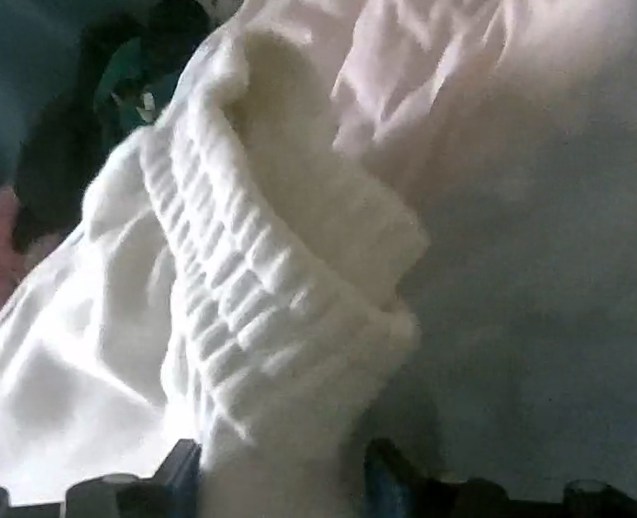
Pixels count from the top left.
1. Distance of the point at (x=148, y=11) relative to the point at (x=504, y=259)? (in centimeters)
Looks like 138.7 centimeters.
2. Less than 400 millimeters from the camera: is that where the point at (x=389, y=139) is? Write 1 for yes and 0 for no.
1
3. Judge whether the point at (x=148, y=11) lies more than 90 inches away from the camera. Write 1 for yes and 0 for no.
0
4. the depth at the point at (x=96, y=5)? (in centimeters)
Approximately 130.8 centimeters.
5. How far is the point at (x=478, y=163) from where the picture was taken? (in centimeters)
Roughly 21.6 centimeters from the viewpoint.
